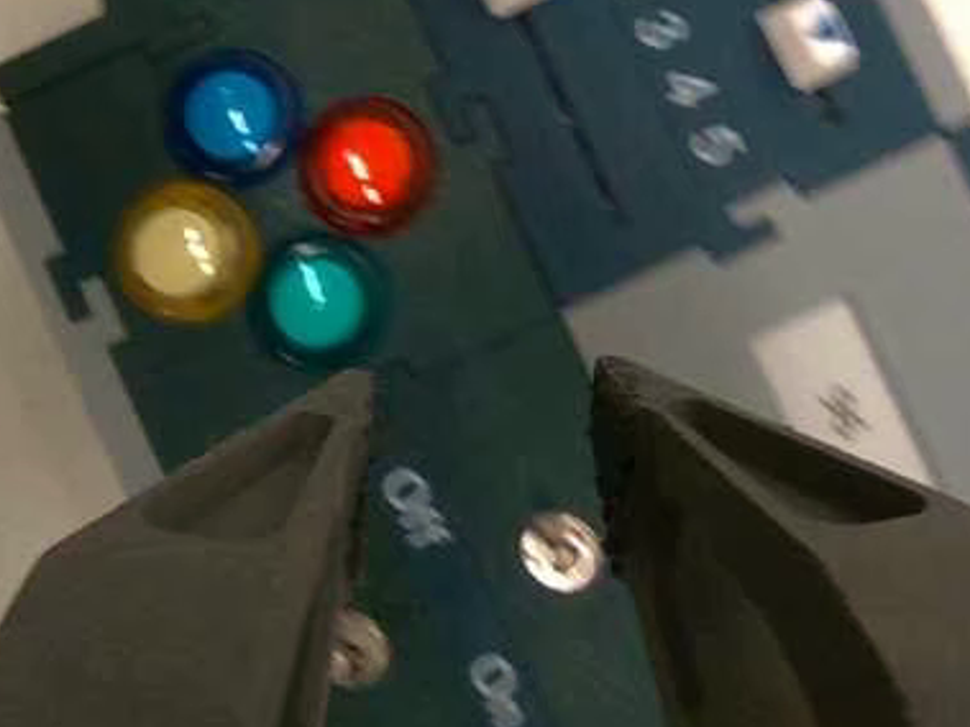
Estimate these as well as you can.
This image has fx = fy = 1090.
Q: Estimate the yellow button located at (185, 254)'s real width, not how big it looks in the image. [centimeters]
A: Around 3.3 cm
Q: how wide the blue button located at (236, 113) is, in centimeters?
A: Around 3.1 cm
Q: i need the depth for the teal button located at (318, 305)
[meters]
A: Around 0.248 m
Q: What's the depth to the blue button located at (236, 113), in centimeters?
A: Around 25.0 cm
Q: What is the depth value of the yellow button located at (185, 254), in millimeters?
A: Around 249 mm
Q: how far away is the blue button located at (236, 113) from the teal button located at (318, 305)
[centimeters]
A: Around 4.8 cm
